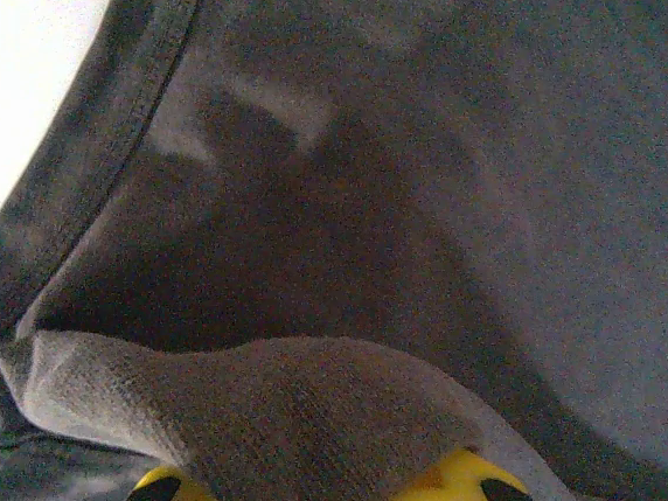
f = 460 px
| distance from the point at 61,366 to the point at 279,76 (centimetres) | 11.3 |
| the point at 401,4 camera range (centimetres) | 17.1 |
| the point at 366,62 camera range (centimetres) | 16.9 |
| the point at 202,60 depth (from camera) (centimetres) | 15.2 |
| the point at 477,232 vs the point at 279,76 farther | point at 477,232 |
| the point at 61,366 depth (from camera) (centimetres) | 9.5 |
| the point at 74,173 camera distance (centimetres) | 14.2 |
